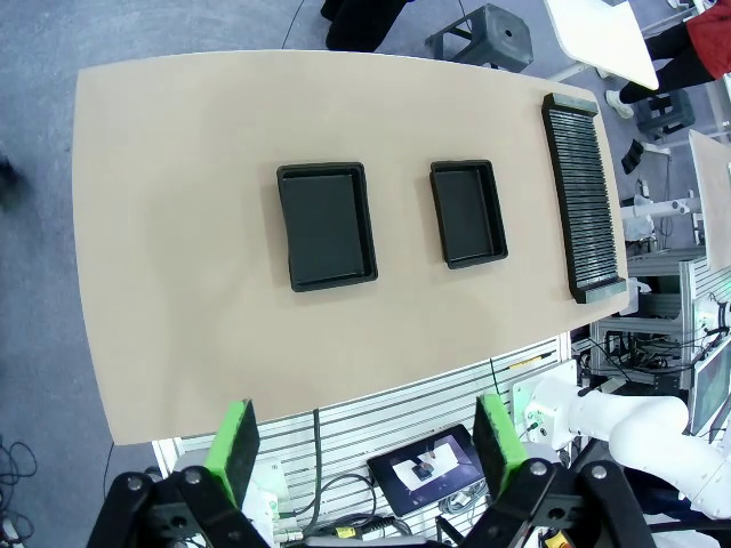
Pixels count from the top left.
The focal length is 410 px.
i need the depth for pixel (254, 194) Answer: roughly 60.0 centimeters
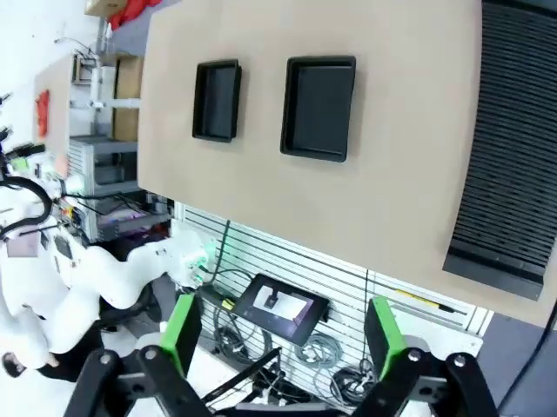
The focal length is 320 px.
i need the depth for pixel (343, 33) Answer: roughly 50.3 centimeters
